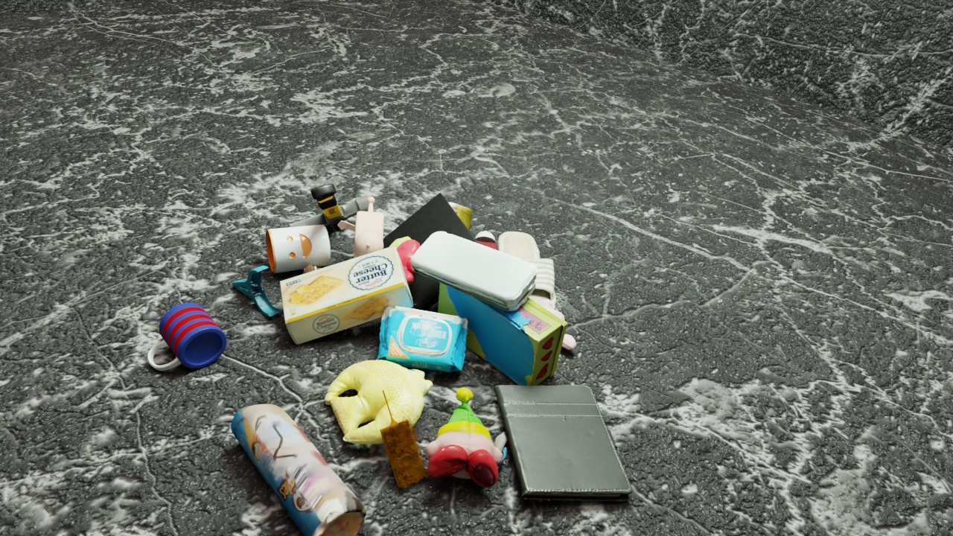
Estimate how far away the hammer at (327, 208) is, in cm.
127.6
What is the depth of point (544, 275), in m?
1.32
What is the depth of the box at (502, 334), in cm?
114.2
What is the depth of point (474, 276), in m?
1.09
